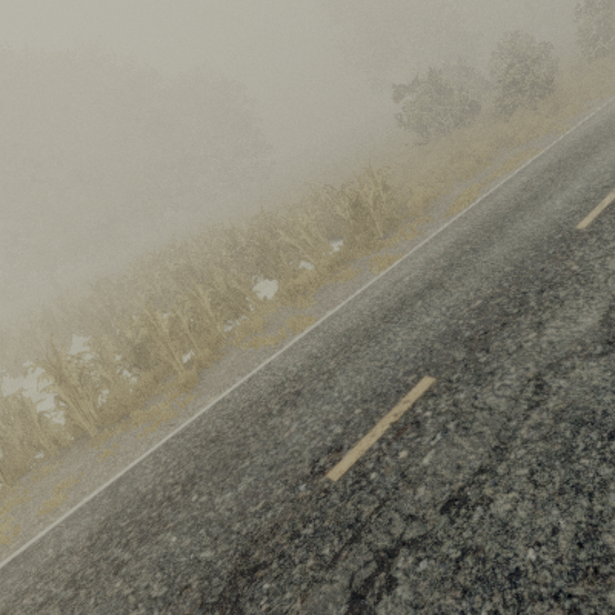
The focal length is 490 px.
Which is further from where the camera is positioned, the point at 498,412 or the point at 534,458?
the point at 498,412

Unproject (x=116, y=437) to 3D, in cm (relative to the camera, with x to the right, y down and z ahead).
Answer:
(-356, 235, 928)

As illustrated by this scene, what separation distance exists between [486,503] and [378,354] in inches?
123

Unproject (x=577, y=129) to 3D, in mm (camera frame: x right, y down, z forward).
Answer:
(7922, -5286, 14305)

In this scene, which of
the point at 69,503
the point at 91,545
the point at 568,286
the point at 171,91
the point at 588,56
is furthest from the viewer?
the point at 171,91

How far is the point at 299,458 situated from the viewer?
583 centimetres

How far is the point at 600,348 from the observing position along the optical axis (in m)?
5.33

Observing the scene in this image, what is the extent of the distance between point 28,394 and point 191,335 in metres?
9.82

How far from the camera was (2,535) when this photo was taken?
294 inches

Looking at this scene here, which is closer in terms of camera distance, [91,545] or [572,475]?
[572,475]

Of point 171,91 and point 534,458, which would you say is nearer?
point 534,458

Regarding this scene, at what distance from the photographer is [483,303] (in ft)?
23.6

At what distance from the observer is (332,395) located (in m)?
6.74

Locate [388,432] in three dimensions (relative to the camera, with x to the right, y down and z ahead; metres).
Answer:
(0.86, 1.33, 5.55)

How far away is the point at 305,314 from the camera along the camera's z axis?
425 inches

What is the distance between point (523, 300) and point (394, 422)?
2643 mm

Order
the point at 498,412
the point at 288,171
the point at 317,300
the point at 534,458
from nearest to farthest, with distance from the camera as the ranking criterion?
1. the point at 534,458
2. the point at 498,412
3. the point at 317,300
4. the point at 288,171

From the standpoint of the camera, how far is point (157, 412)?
9343mm

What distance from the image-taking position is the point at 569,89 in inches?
834

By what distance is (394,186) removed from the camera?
17831 mm
